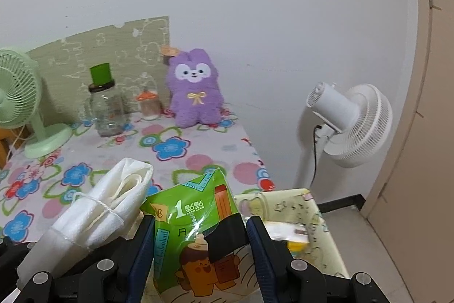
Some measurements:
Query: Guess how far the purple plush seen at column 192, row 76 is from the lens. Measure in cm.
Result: 53.8 centimeters.
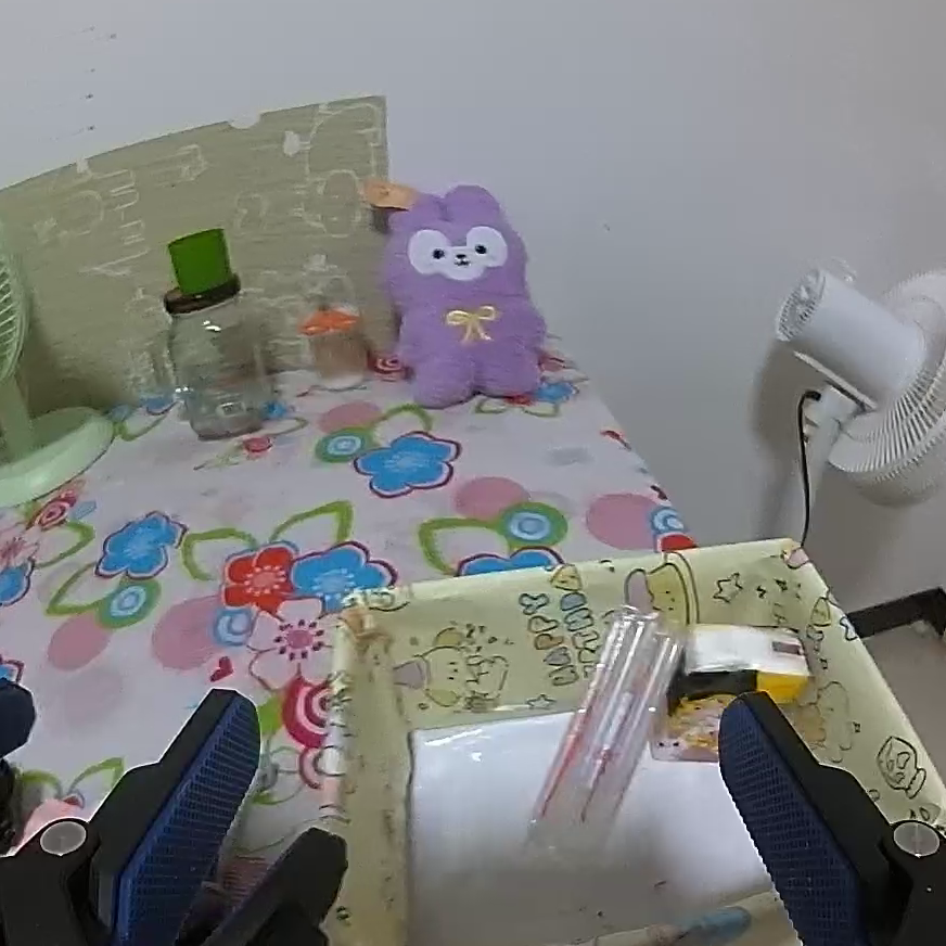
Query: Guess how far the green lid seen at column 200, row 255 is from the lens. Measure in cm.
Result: 49.7 centimeters.
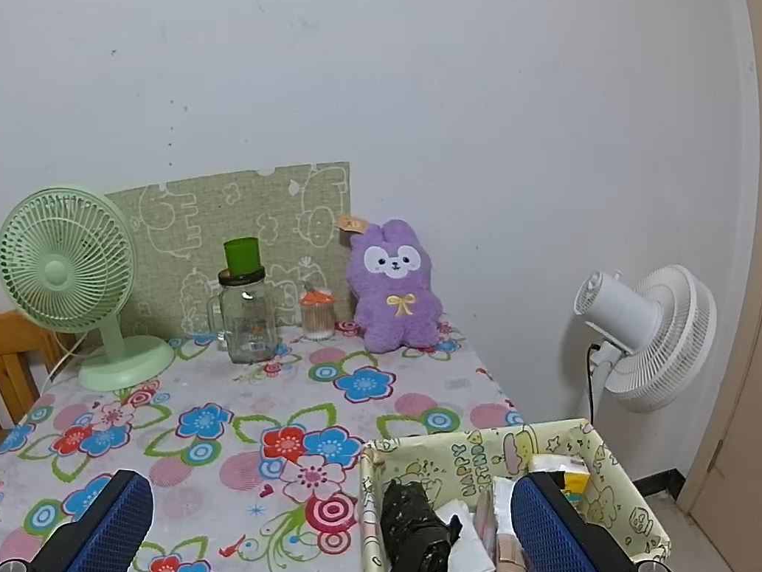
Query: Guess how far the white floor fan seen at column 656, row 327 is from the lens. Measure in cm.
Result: 65.9 centimeters.
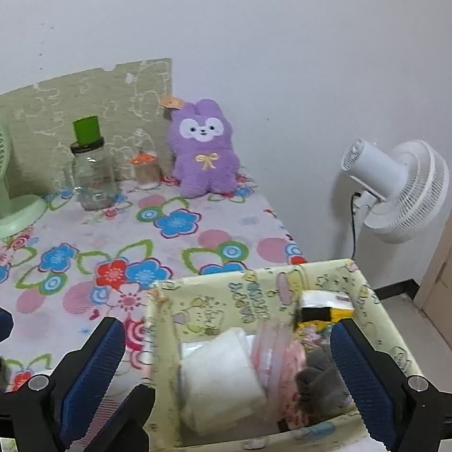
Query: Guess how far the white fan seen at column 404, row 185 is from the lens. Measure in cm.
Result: 62.0 centimeters.
